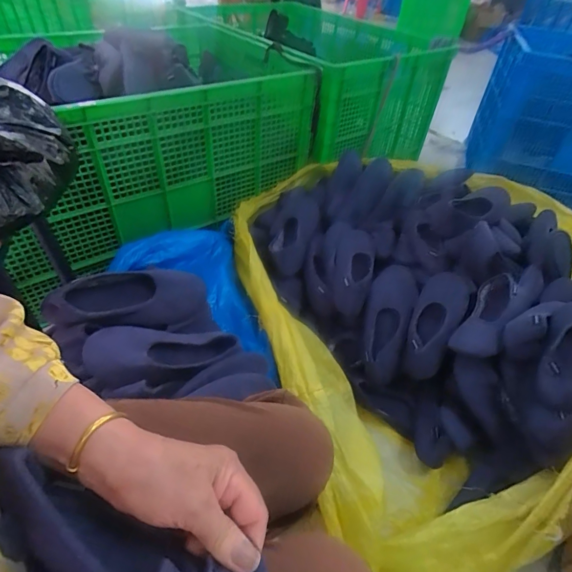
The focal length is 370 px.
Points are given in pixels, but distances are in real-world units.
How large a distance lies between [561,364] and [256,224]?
0.89 meters

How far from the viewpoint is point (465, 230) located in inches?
37.39

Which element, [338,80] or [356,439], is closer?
[356,439]

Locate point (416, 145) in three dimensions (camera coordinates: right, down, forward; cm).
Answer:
(66.8, -72.1, 192.1)

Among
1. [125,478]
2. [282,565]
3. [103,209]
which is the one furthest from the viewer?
[103,209]

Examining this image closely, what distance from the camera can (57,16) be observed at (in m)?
1.79

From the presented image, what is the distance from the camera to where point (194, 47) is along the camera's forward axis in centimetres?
141.0

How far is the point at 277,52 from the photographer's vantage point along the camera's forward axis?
1175mm

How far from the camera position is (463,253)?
92.4 centimetres

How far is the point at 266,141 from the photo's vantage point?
1116 millimetres

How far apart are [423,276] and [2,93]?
37.50 inches

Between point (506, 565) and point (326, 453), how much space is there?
1.541 feet

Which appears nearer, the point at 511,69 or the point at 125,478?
the point at 125,478

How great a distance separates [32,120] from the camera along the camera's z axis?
62.3cm

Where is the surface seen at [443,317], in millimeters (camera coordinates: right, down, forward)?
(359, 71, 853)

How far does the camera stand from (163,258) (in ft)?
2.87

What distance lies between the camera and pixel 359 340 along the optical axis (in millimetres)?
919

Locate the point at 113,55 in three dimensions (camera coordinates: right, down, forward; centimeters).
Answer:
(-43.3, -57.9, 94.1)

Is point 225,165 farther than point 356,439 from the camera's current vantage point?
Yes

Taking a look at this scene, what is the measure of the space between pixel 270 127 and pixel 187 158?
10.79 inches

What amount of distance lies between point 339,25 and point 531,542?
2018 millimetres

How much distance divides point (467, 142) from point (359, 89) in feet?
4.12

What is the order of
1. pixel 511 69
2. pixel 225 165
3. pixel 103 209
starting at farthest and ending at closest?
pixel 511 69, pixel 225 165, pixel 103 209
